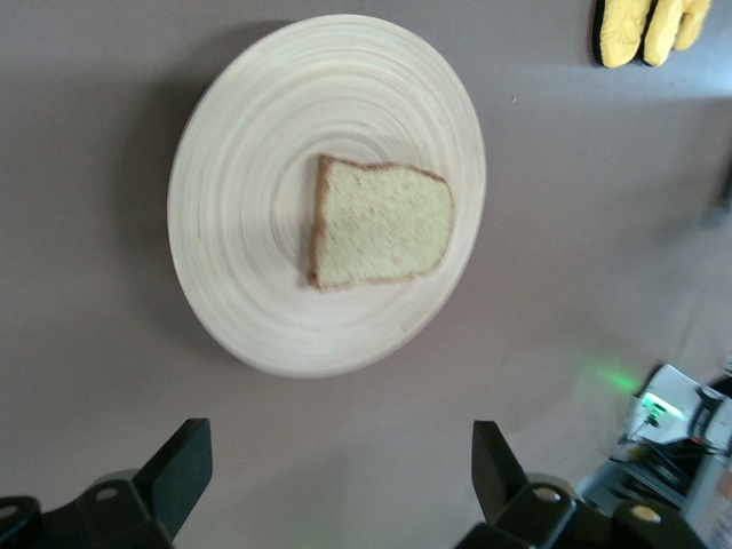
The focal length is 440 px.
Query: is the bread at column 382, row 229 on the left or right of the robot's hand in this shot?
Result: Right
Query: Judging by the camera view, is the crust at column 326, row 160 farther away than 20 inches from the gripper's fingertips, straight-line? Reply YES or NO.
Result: NO
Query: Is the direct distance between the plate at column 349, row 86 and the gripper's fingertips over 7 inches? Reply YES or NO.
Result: YES
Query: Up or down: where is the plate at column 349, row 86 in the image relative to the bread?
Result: Up
